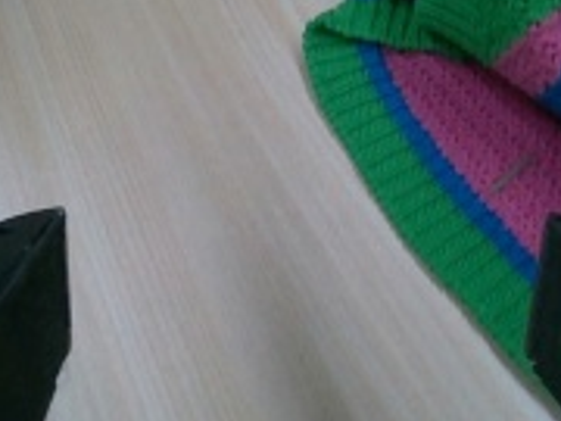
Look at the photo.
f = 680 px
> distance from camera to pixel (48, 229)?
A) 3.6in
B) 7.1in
A)
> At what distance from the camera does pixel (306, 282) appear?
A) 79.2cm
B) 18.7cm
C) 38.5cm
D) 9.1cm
B)
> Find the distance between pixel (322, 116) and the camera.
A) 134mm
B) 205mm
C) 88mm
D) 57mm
B)
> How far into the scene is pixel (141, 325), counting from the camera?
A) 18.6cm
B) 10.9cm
A)
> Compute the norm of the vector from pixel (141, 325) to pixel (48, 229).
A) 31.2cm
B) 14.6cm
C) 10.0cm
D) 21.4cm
C)
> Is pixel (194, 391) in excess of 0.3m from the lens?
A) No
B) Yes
A)
